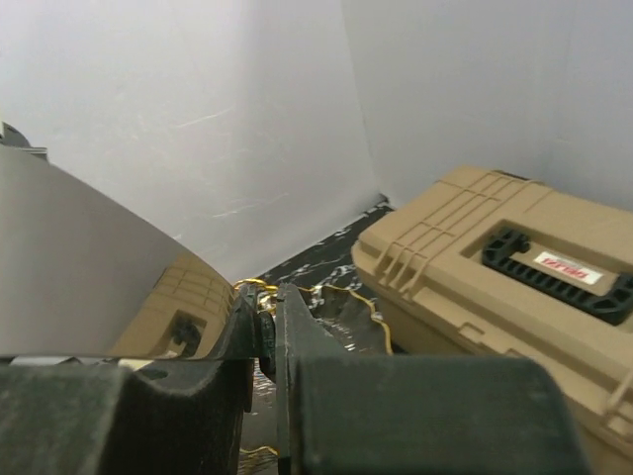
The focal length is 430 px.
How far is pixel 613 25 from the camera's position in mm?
466

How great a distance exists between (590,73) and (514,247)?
0.727ft

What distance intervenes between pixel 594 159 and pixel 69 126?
0.74m

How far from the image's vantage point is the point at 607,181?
54.5 centimetres

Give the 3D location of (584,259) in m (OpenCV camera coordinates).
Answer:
(0.271, 0.023, 0.451)

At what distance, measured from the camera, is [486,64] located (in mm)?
614

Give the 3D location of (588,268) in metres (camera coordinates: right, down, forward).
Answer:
(0.271, 0.031, 0.443)

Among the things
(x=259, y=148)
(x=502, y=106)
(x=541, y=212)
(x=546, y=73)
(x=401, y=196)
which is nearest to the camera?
(x=541, y=212)

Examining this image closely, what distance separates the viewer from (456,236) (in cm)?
50.2

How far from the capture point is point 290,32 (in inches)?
29.95

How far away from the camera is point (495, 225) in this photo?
1.657ft

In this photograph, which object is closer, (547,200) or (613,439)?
(613,439)

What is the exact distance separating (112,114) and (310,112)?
365 mm

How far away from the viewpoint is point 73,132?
0.65 m

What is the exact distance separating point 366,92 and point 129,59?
17.55 inches

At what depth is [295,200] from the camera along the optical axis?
0.92 m

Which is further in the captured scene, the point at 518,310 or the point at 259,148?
the point at 259,148

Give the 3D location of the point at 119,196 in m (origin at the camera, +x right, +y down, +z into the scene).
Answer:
(-0.343, -0.071, 0.723)

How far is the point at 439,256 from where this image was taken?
0.48 metres

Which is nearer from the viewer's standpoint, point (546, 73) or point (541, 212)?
point (541, 212)

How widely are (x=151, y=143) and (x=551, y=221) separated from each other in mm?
603

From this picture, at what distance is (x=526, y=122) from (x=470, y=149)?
0.12 meters

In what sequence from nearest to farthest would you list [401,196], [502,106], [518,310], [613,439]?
[613,439] < [518,310] < [502,106] < [401,196]
